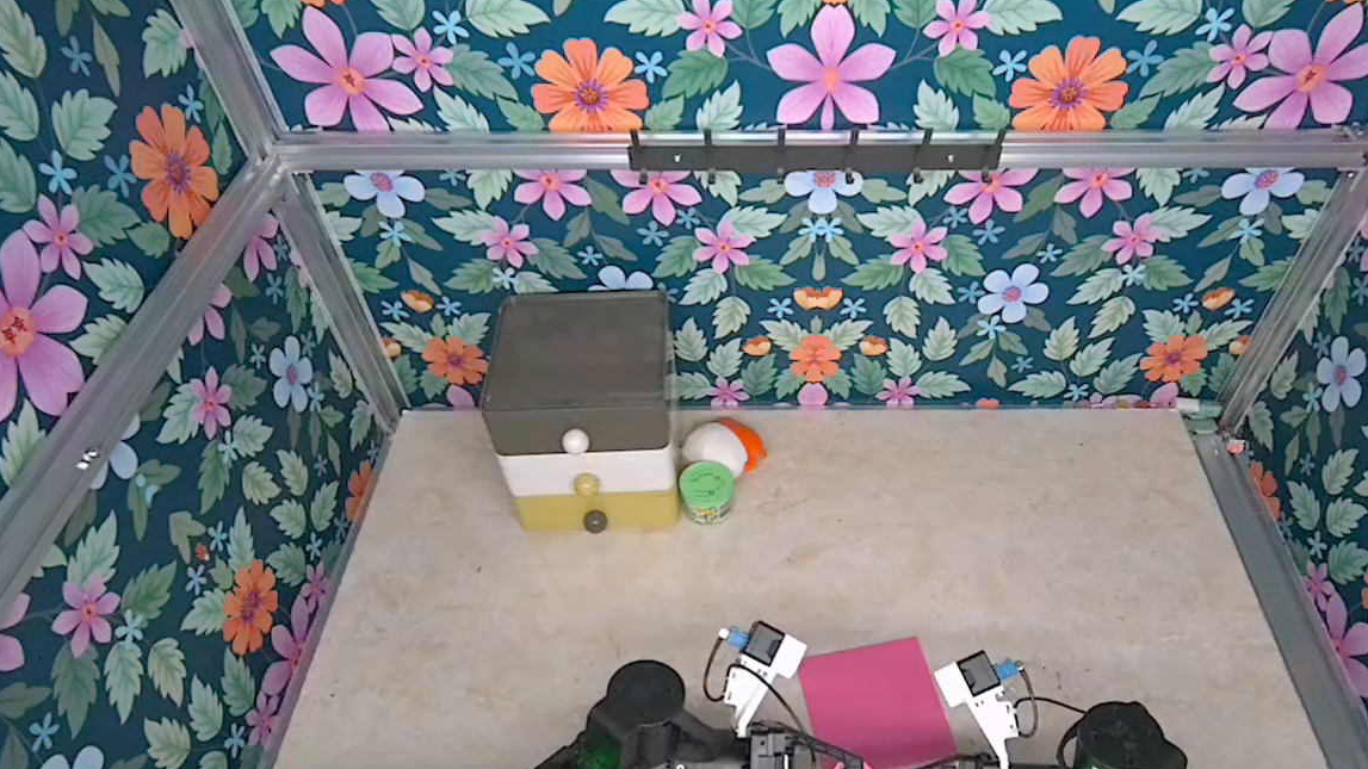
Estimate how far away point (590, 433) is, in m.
0.955
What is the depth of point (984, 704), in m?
0.702
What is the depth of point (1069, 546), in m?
1.083
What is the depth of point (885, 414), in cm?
124.0
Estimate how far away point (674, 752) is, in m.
0.650
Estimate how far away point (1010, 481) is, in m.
1.157
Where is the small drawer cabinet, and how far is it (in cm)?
(575, 405), 94.9 cm
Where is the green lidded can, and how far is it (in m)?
(710, 488), 1.076 m
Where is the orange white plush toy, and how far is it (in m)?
(731, 442), 1.118 m
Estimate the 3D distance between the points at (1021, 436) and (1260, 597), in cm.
35.3
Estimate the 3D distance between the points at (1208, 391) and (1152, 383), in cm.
8.7
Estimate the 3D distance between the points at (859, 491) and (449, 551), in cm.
52.0
